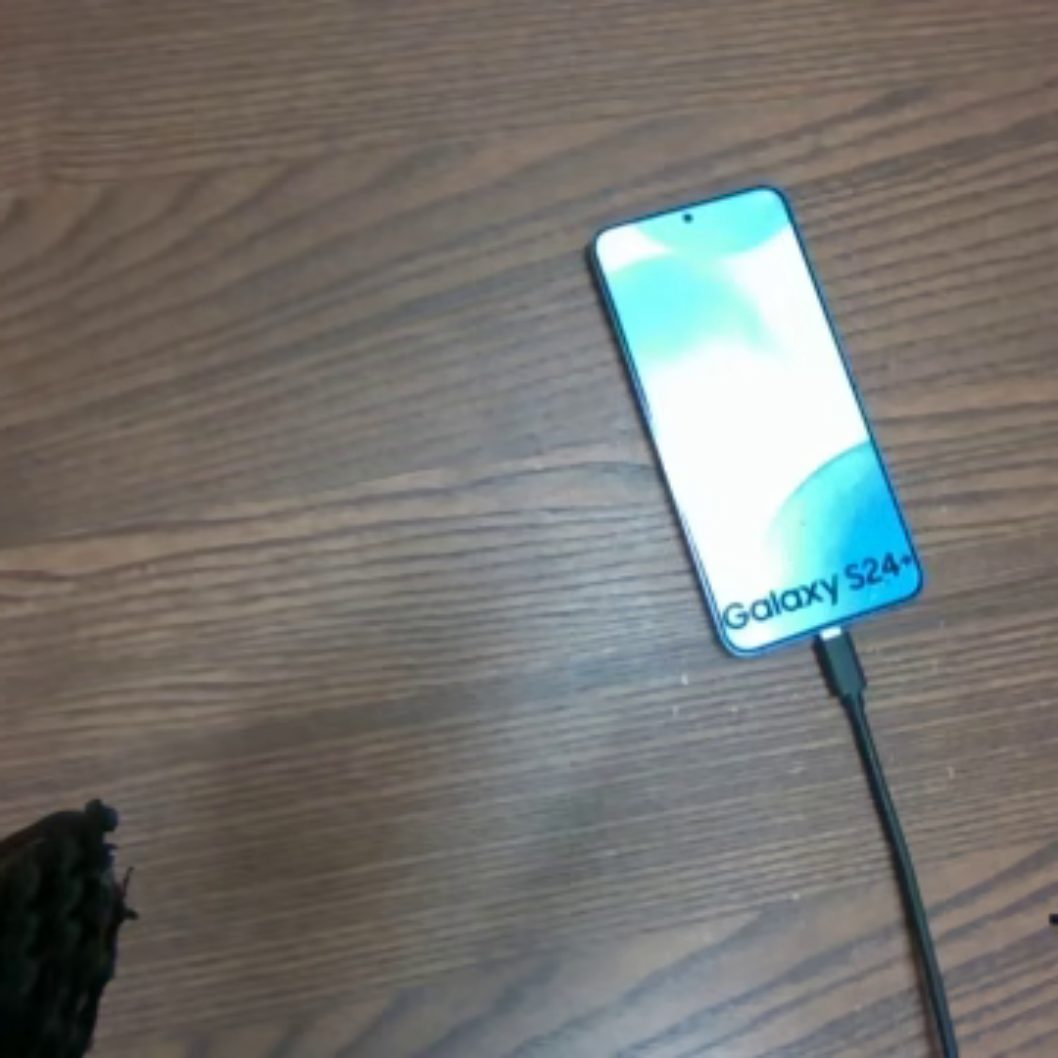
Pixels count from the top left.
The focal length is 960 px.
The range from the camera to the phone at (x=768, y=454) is 33.0 cm.
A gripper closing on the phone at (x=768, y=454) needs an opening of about 7.4 cm.
